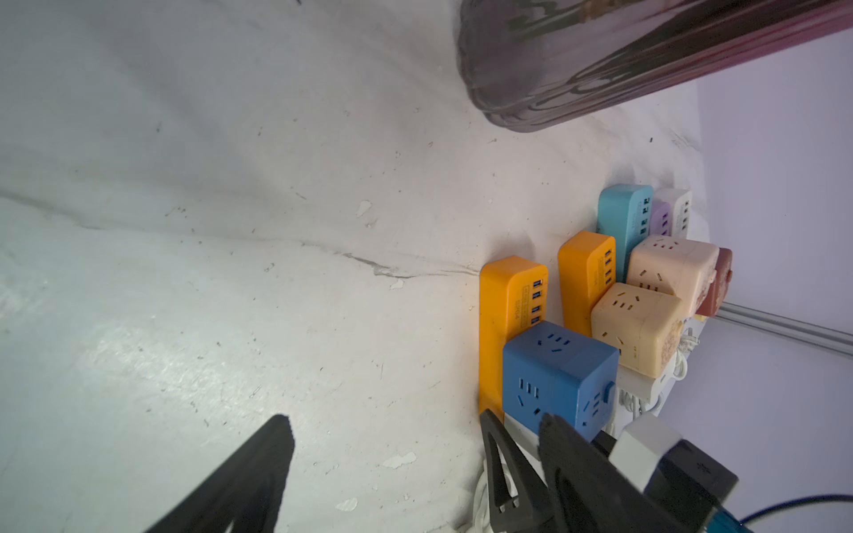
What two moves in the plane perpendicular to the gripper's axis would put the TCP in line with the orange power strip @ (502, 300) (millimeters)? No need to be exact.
You'd move 63 mm right and 42 mm down.

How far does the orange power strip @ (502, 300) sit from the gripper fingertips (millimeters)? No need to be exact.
It measures 154 mm.

